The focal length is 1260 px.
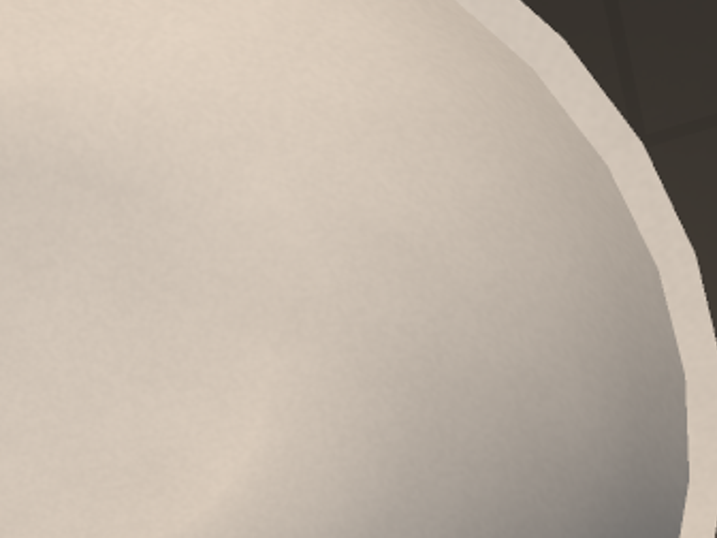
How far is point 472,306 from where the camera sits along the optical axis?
127mm

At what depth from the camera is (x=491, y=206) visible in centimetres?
11.8

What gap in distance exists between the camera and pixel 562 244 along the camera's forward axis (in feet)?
0.379

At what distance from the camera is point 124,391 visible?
134 mm

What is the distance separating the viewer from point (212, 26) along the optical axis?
4.49 inches

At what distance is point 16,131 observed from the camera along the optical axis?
0.399 ft

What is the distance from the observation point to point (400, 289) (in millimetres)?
130

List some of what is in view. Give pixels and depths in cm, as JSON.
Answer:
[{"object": "bowl", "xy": [9, 312], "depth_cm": 12.9}]

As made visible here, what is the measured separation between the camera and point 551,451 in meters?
0.128
